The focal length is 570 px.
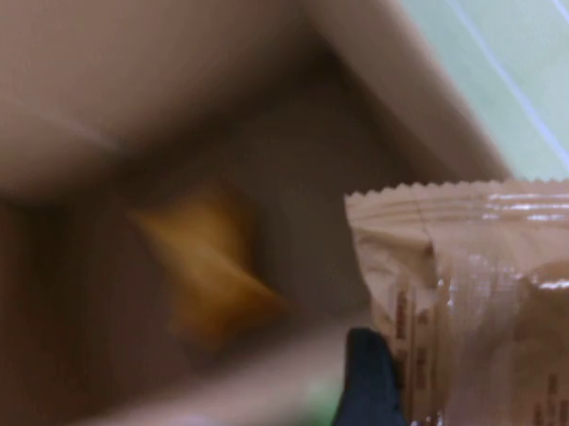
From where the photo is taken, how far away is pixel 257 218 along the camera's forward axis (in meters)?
0.354

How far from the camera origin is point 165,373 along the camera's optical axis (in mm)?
352

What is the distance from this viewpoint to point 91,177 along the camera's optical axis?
38.0 cm

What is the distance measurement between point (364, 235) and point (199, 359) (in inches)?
10.13

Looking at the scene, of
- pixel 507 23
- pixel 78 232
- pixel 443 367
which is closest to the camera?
pixel 443 367

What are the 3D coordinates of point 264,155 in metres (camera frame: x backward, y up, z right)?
(-0.359, 0.036, -0.012)

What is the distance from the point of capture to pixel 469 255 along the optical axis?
110mm

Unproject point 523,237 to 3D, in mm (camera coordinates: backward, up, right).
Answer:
(-113, -5, 47)

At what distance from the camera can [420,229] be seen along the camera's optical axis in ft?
0.373

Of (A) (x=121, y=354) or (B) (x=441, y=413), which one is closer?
(B) (x=441, y=413)

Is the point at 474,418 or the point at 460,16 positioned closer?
the point at 474,418

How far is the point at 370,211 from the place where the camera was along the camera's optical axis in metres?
0.118

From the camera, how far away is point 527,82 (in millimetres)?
328

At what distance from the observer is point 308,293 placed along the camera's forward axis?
1.112 feet

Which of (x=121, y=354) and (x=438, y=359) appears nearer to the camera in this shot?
(x=438, y=359)

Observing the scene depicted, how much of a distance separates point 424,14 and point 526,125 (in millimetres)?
88

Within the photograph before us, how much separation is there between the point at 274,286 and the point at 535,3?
222mm

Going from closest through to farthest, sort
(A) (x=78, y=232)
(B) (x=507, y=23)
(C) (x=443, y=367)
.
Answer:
(C) (x=443, y=367), (B) (x=507, y=23), (A) (x=78, y=232)

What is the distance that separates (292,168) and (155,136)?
99mm

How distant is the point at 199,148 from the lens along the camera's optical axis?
0.370 metres

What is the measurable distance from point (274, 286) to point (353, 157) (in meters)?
0.092

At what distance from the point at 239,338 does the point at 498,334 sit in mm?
253

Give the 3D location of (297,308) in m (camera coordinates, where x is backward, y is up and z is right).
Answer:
(-0.339, -0.057, 0.008)
